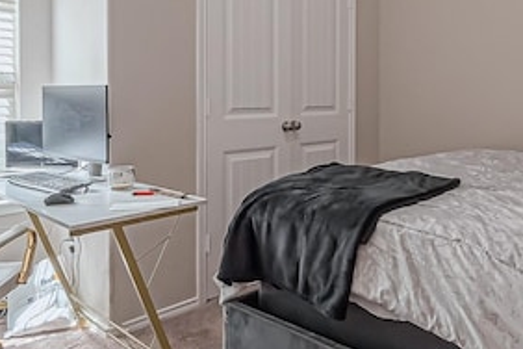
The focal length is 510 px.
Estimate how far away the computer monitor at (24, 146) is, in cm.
276.4
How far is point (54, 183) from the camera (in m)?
2.18
